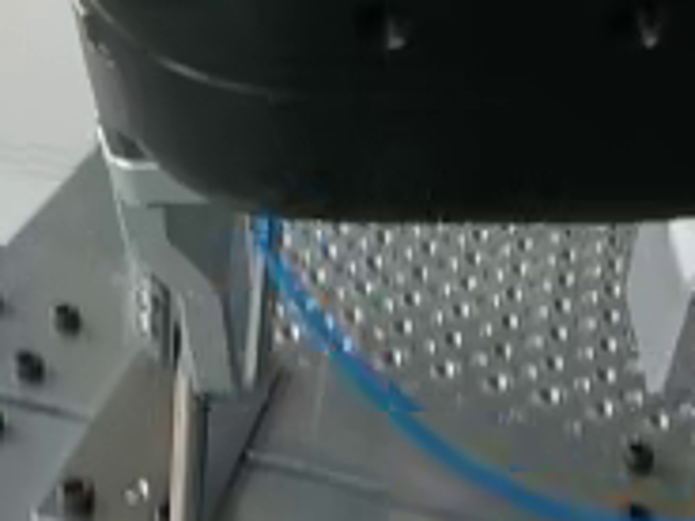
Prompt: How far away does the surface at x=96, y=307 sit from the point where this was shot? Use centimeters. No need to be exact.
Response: Close to 44 centimeters.

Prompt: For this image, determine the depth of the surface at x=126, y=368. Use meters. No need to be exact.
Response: The camera is 0.40 meters from the surface at x=126, y=368.

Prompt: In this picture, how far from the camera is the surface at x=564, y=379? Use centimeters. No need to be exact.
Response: The camera is 43 centimeters from the surface at x=564, y=379.

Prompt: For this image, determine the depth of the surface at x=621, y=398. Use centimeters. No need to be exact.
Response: Estimated at 43 centimeters.

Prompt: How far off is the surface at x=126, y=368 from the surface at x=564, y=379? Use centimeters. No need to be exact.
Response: Close to 16 centimeters.

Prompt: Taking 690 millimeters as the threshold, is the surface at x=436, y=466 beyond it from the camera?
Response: no

